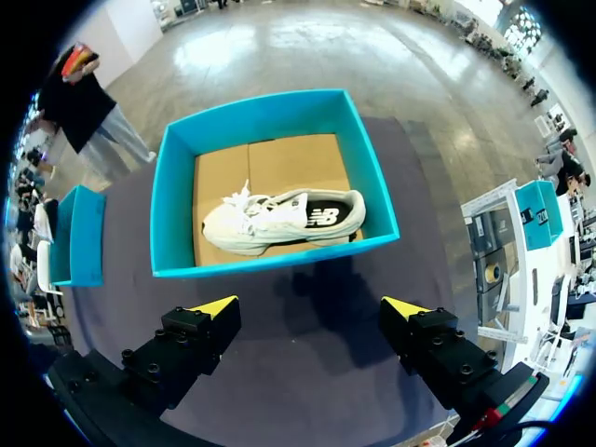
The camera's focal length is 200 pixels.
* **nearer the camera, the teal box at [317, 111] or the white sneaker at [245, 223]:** the white sneaker
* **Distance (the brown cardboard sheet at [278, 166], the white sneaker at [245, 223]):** 17.8 cm
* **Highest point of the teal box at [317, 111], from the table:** 13.8 cm
